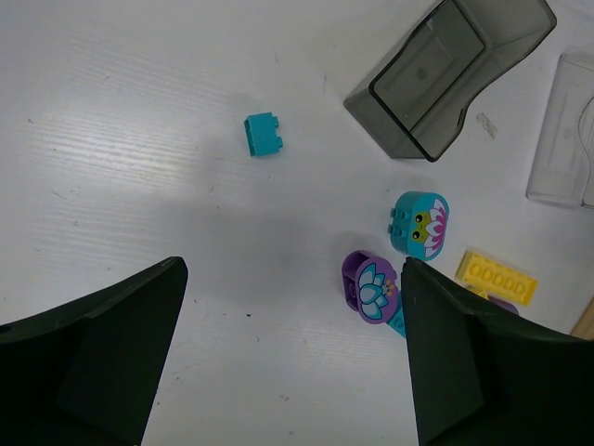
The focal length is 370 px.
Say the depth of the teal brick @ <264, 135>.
28.4 cm.
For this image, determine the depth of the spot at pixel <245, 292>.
32.7 cm.
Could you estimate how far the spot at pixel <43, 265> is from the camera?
28.3 cm.
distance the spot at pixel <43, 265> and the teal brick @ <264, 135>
20.2 cm.
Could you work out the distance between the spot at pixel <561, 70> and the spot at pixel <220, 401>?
47.7 cm.
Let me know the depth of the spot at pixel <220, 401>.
33.7 cm.
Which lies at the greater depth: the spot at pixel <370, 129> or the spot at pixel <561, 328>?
The spot at pixel <561, 328>.
